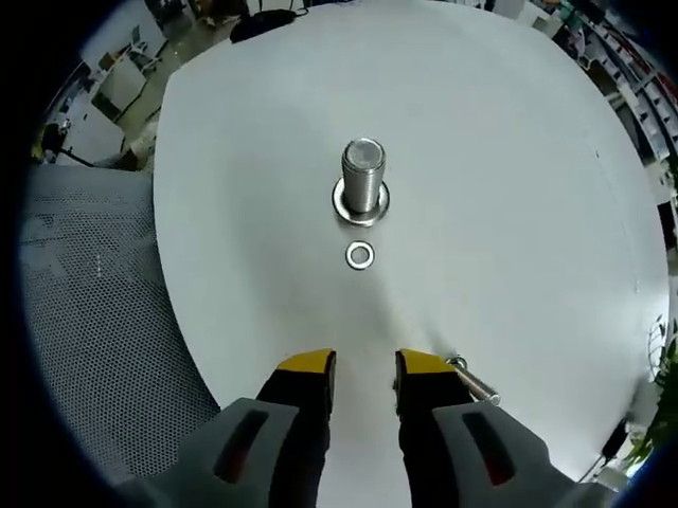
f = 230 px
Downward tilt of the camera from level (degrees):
81
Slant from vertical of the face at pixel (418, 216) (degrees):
90
